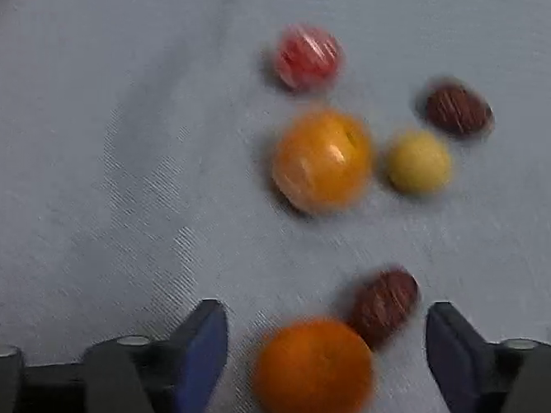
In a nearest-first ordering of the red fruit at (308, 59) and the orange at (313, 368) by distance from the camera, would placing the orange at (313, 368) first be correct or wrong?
correct
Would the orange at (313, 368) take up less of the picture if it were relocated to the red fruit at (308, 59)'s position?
yes
